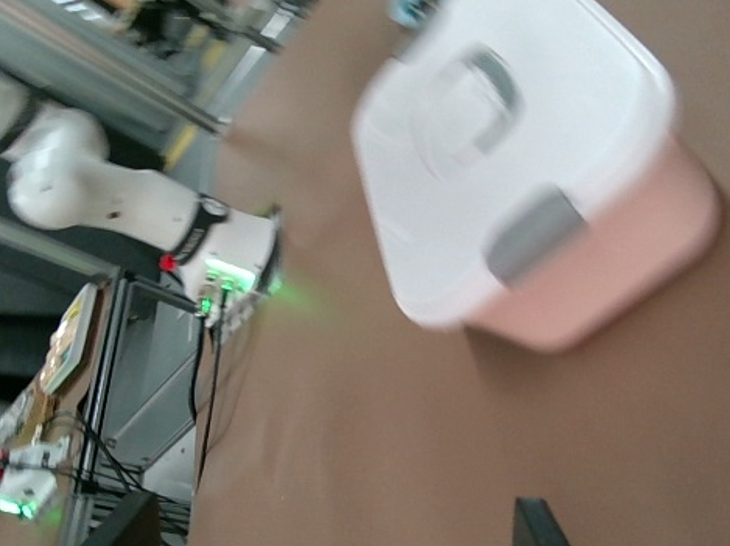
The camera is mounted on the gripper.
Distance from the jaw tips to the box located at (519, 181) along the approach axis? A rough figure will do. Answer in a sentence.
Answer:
Depth-wise, along the approach, the box located at (519, 181) lies in front of the fingers by 9 inches.
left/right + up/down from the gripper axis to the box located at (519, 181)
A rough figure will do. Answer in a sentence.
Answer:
The sideways and vertical offset from the gripper's axis to the box located at (519, 181) is 4 inches right and 4 inches up.
